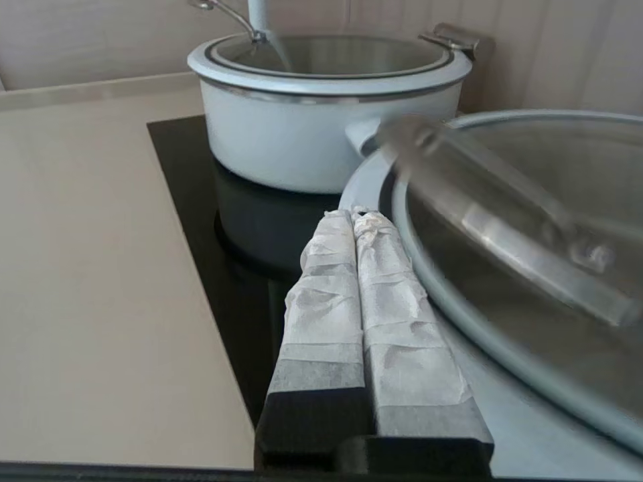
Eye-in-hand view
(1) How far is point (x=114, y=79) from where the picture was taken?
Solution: Around 82.0 centimeters.
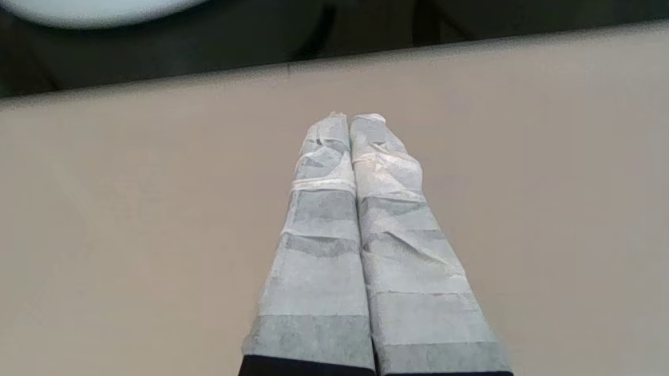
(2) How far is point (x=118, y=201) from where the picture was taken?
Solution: Around 32.6 centimeters.
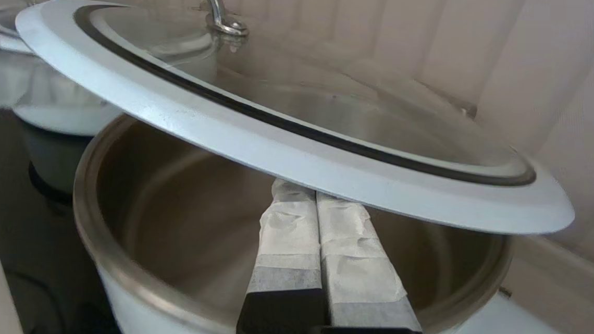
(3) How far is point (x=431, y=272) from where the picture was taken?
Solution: Around 28.2 centimeters.
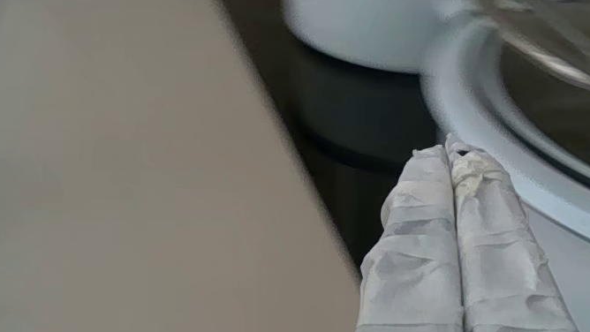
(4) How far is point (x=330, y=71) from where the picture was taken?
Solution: Around 62.1 centimeters.
